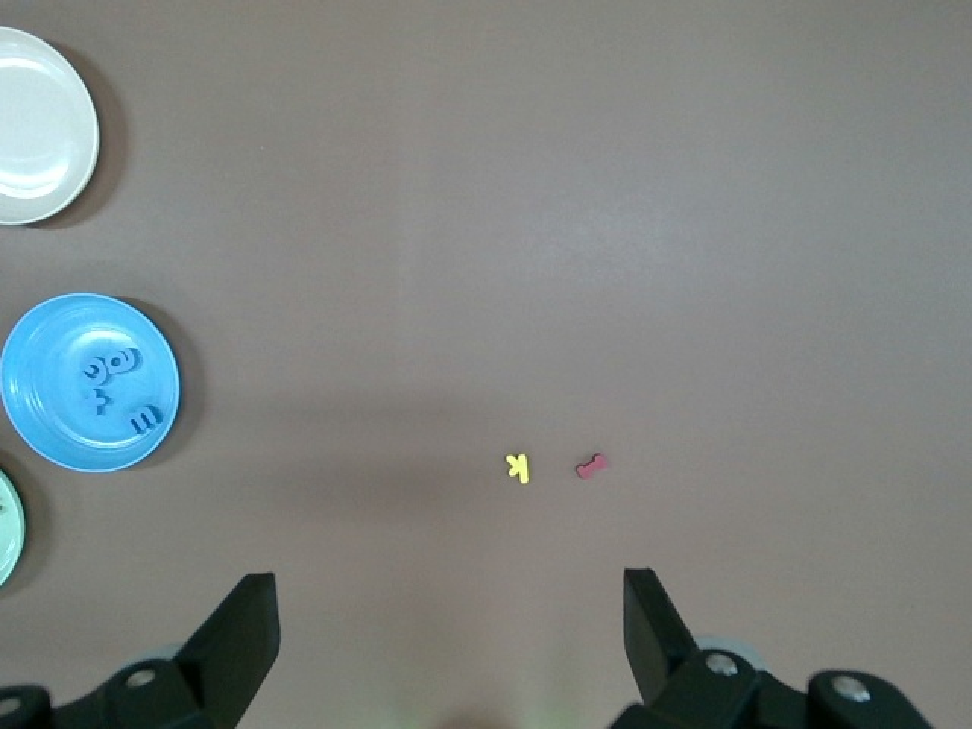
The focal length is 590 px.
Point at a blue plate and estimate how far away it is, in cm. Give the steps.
Position in the image: (88, 372)
Endpoints: (89, 293), (89, 471)
Apparent size = 471 - 293 = 178 px
Physical size ≈ 19.8 cm
Distance from the camera = focal length · physical size / apparent size = 590 · 19.8 / 178 = 65.6 cm
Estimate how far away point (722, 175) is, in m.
0.622
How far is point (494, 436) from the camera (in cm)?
65.9
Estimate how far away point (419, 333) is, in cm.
64.8
